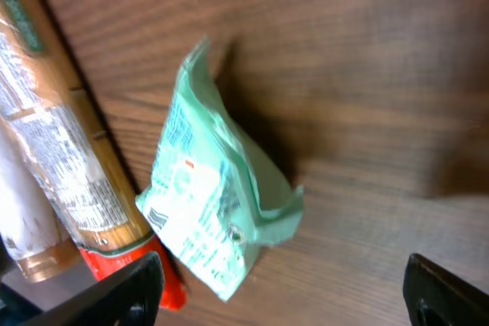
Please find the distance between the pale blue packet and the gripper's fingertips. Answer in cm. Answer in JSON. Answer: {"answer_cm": 3.9}
